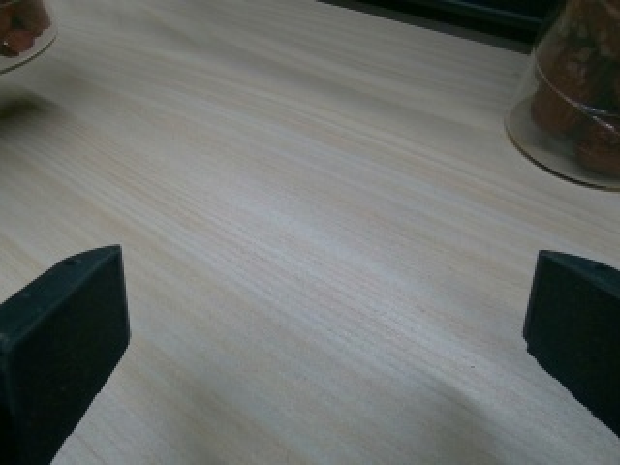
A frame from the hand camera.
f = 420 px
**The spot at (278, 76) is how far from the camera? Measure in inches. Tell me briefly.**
It's about 8.1 in away.

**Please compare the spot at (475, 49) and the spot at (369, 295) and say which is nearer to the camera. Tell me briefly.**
The spot at (369, 295) is closer.

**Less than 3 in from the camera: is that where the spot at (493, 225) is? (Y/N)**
N

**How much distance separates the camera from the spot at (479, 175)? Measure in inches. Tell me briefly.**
Looks like 6.5 in.

